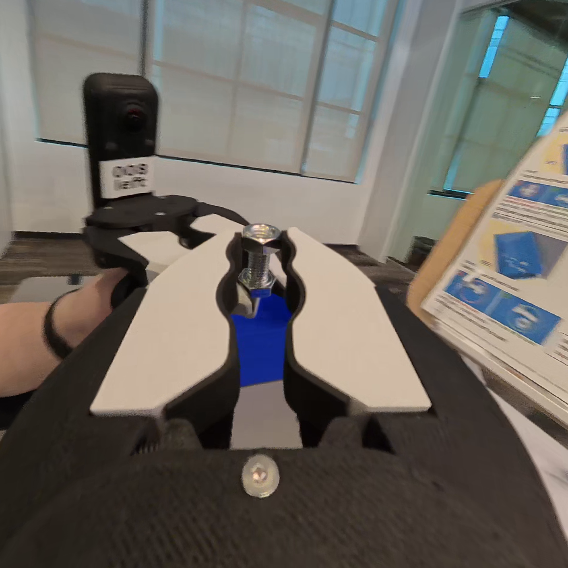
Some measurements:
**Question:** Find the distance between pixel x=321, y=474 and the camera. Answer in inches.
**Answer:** 2.1 inches

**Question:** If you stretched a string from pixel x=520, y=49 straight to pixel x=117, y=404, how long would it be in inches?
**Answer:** 212.4 inches

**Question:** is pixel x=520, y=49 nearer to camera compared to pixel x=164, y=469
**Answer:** no

